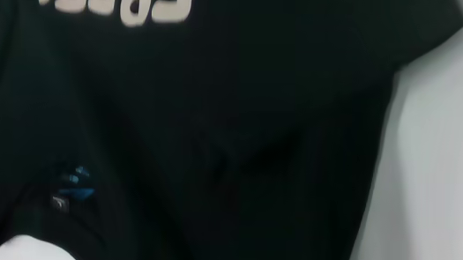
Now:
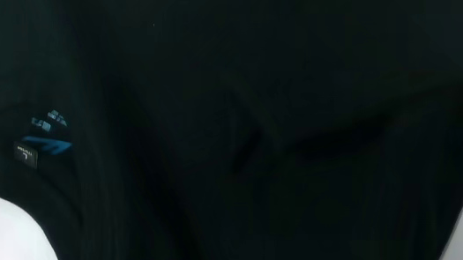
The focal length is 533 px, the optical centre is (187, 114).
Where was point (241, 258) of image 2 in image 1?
[220, 254]
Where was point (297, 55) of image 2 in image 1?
[244, 98]
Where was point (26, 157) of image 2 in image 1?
[61, 205]
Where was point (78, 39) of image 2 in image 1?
[92, 108]
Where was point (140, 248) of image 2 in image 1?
[147, 257]
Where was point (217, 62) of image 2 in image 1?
[191, 110]
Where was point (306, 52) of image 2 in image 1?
[249, 94]
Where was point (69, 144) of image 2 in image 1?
[92, 190]
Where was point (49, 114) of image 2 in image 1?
[77, 169]
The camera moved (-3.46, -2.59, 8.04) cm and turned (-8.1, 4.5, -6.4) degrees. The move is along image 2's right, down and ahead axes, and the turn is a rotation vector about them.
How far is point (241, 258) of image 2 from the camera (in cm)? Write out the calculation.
Same point in image 1: (220, 254)
Lens distortion: small
Corrected for the turn = (220, 254) rotated by (8.1, -4.5, 6.4) degrees = (167, 176)
Shift in y = 176 − 258 = -82 px
Pixels from centre = 176 − 114 = 62 px
Depth = (focal length × move down − pixels from centre × move ahead) ÷ shift = (533 × (-2.59) − 62 × 8.04) ÷ (-82) = (-1380.47 − 498.48) ÷ (-82) = -1878.95 ÷ (-82) = 22.9 cm
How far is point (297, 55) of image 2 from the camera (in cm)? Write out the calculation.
Same point in image 1: (244, 98)
Lens distortion: small
Corrected for the turn = (244, 98) rotated by (8.1, -4.5, 6.4) degrees = (208, 26)
Shift in x = 208 − 297 = -89 px
Pixels from centre = 208 − 187 = 21 px
Depth = (focal length × move right − pixels from centre × move ahead) ÷ shift = (533 × (-3.46) − 21 × 8.04) ÷ (-89) = (-1844.18 − 168.84) ÷ (-89) = -2013.02 ÷ (-89) = 22.6 cm
